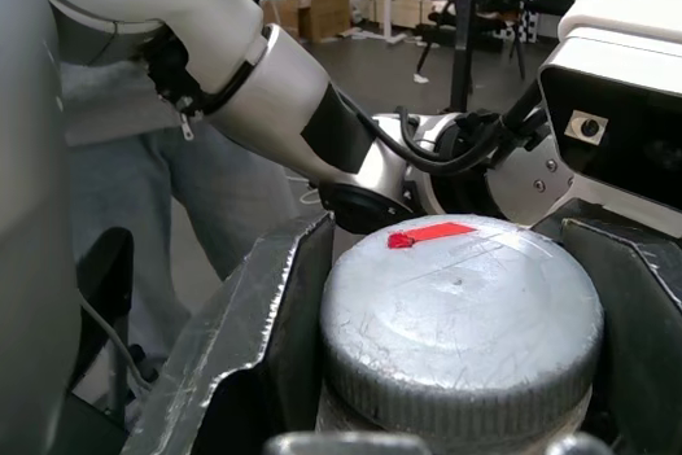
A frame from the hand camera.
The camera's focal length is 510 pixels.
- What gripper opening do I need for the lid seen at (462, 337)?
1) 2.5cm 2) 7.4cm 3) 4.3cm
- 3
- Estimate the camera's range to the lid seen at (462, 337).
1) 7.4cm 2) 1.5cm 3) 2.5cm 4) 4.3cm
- 1
